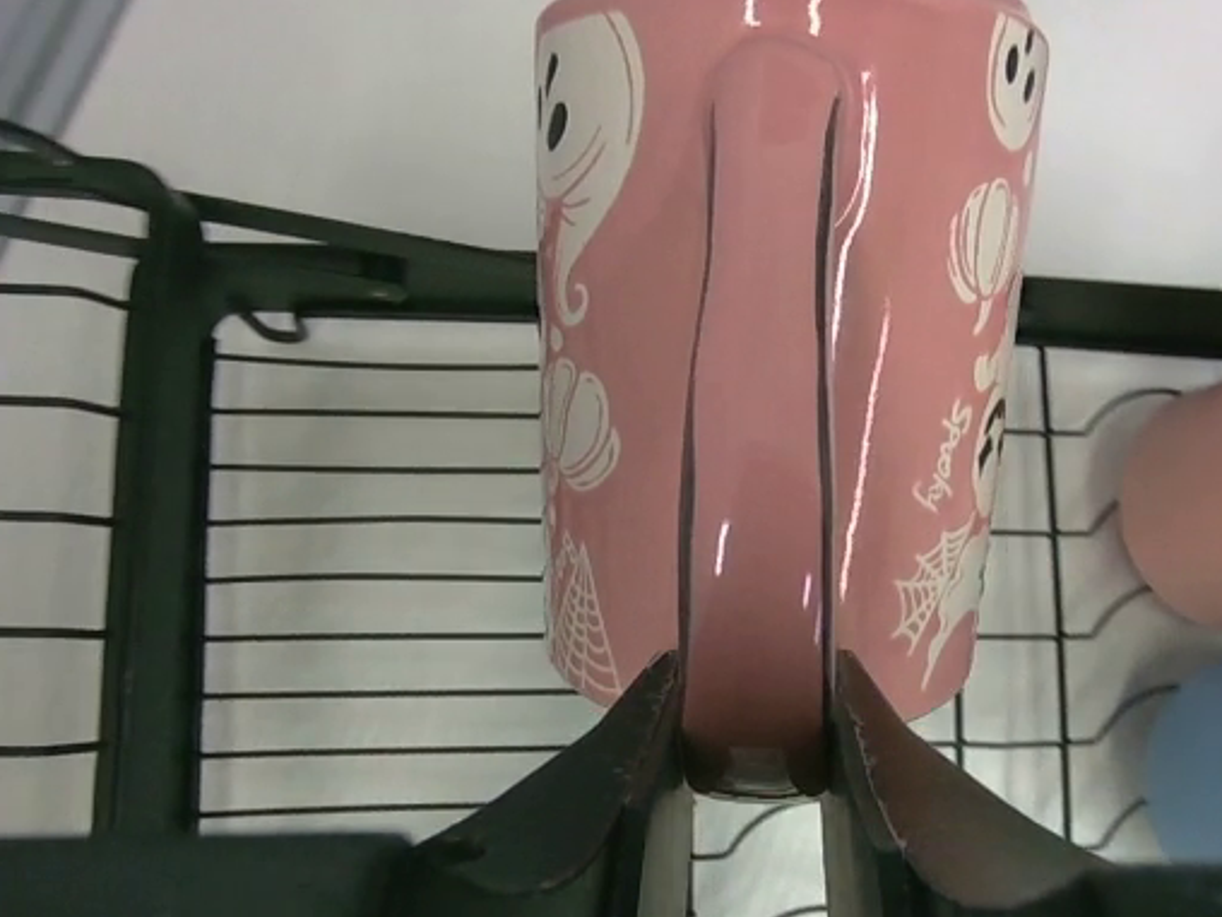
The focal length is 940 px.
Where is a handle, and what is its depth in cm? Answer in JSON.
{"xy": [756, 564], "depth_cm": 13.1}
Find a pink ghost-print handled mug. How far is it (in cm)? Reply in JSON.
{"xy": [782, 162], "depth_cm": 13.4}
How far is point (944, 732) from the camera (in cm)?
31.1
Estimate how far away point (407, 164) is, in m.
0.326
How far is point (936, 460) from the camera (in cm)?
15.6
